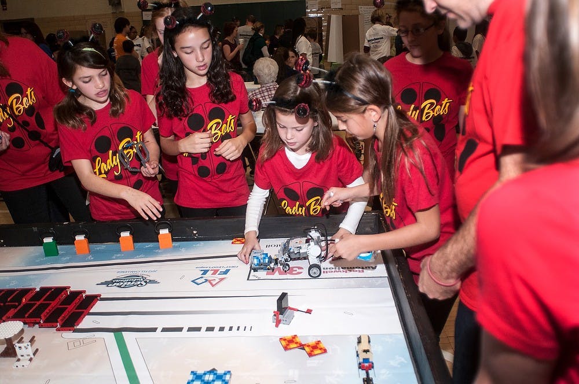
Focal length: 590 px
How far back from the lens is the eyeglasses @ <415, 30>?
1948 mm.
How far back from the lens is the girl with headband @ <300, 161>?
1912 mm.
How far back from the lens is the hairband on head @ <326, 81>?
1624 mm.
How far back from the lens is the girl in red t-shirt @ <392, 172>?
1559 mm.
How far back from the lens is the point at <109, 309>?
1542 mm.
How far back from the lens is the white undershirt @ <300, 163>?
1913 mm.
